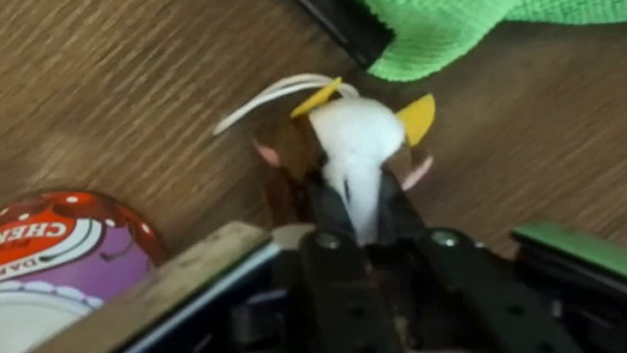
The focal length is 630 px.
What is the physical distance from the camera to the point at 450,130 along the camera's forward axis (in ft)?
0.666

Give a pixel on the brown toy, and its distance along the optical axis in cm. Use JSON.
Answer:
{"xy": [295, 152], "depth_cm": 17.2}

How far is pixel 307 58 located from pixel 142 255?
0.255ft

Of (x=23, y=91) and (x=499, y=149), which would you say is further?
(x=499, y=149)

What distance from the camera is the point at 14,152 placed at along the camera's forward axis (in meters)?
0.189

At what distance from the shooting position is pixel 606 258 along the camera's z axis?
4.86 inches

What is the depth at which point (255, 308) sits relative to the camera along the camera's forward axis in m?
0.117

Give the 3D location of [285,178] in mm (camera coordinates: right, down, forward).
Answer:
(-8, 1, 170)

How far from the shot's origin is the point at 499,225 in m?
0.219

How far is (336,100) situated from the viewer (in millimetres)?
179

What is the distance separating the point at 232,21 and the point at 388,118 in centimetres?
5.4

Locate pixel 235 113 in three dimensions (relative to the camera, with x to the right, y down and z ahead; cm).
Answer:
(-2.4, -2.0, 19.3)

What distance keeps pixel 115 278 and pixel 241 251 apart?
0.058 metres

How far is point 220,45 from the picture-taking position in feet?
0.608

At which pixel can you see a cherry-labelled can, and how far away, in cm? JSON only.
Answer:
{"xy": [47, 257], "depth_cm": 15.8}

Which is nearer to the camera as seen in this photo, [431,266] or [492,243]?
[431,266]

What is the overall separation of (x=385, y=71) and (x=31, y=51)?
0.104 metres

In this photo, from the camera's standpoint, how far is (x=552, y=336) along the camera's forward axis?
9.4cm

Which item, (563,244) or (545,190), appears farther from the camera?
(545,190)
